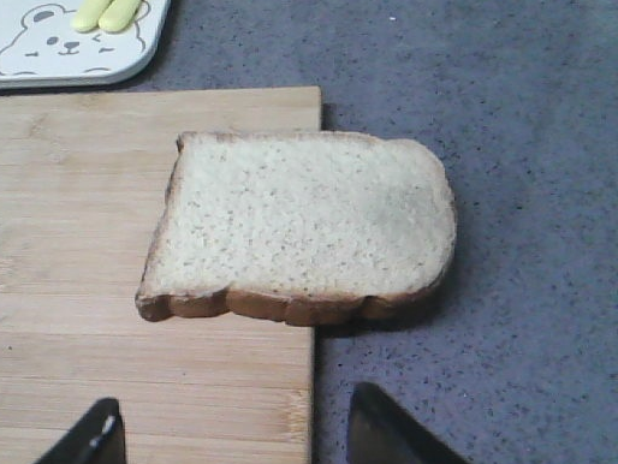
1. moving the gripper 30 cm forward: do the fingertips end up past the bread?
yes
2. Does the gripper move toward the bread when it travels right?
yes
